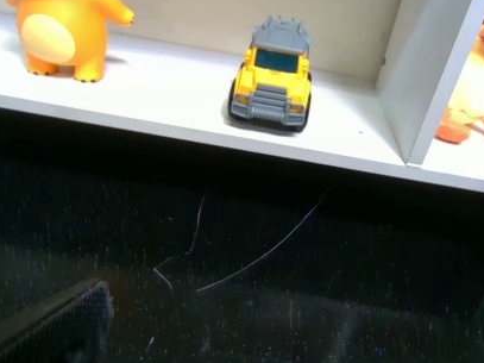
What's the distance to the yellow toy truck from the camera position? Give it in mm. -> 281 millimeters
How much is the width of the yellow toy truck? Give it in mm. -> 53 millimeters
